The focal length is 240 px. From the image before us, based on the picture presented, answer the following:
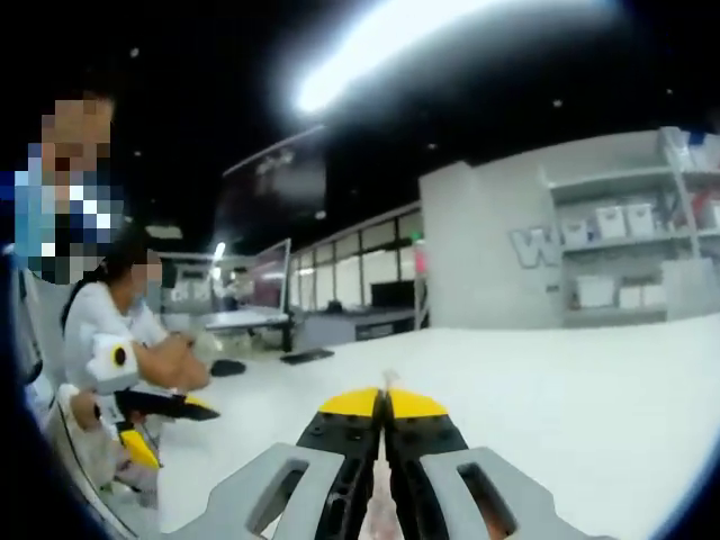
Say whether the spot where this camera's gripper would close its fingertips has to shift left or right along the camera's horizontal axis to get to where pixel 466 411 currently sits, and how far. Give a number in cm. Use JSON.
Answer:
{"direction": "right", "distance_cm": 13.4}

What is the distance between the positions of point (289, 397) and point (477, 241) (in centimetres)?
273.8

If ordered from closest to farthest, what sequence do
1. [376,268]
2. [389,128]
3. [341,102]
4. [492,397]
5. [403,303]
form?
[492,397] → [341,102] → [389,128] → [403,303] → [376,268]

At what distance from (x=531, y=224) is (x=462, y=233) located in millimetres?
873

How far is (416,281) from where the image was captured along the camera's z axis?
9.630 feet

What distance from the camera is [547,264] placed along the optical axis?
6.854 feet

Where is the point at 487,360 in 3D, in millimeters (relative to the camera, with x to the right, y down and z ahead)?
(311, 225, 581)

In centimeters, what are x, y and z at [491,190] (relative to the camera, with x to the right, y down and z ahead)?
(141.6, -107.9, 253.4)

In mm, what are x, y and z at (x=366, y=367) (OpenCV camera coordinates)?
(-23, 238, 614)

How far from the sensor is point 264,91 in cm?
153.0

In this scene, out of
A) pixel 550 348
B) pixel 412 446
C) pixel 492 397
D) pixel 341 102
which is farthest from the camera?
pixel 341 102

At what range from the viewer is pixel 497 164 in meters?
2.457

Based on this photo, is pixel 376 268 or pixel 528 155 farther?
pixel 376 268

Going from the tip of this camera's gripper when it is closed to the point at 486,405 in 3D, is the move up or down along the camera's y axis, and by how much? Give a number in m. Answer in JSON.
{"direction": "down", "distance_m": 0.153}

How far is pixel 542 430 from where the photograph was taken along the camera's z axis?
0.684ft

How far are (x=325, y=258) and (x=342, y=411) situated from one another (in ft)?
19.486

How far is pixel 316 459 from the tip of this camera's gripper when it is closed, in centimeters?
8.1

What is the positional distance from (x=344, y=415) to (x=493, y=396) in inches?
15.21

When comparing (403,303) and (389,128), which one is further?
(403,303)

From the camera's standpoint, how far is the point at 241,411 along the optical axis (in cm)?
30.9

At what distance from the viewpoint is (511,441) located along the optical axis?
0.208 meters

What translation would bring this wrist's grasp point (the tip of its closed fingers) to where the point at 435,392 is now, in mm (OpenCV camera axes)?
(106, 162, 286)

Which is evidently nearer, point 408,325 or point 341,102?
point 341,102

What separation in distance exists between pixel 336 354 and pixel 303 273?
588.5cm

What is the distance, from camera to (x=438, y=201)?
298.9 cm

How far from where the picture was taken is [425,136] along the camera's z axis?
244.2 centimetres

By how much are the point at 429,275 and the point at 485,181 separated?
141.8 centimetres
